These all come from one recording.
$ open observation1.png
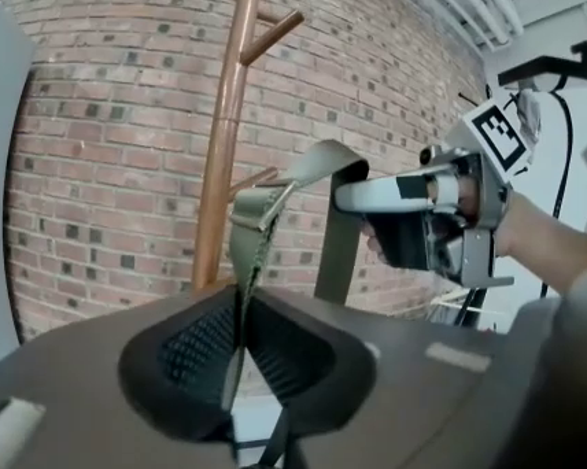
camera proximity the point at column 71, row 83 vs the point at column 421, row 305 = the point at column 71, row 83
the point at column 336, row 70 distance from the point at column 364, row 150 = 11.9 inches
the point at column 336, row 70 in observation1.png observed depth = 23.4 inches
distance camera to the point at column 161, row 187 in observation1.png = 18.1 inches
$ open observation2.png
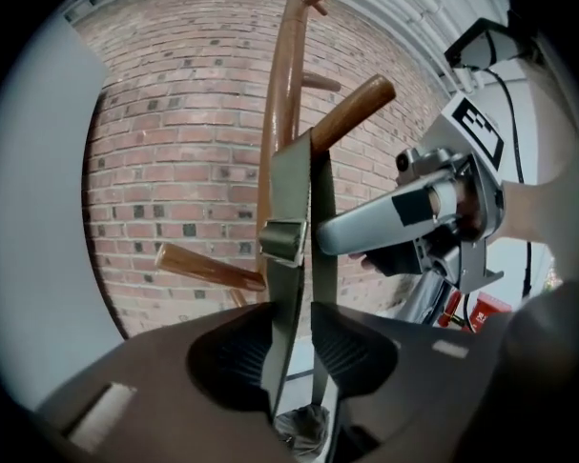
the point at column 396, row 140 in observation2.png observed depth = 21.9 inches
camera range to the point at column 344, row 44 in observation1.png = 23.1 inches
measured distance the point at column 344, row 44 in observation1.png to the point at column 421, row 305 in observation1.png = 50.1 inches
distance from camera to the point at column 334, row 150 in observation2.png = 18.8 inches
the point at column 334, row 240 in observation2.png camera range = 3.7 inches
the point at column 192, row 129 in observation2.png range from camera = 13.1 inches
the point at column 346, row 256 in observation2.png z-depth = 24.0 inches
